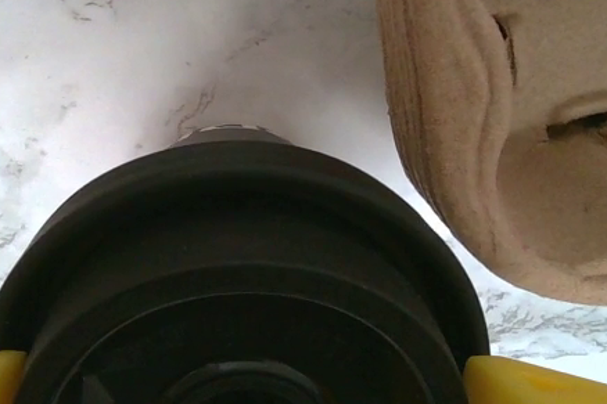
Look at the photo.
the brown pulp cup carrier near x=550, y=85 L/R: right
the brown pulp cup carrier near x=550, y=85 distance along gripper axis: 72mm
finger alignment to the takeout coffee near x=232, y=292: 2mm to the left and 24mm up
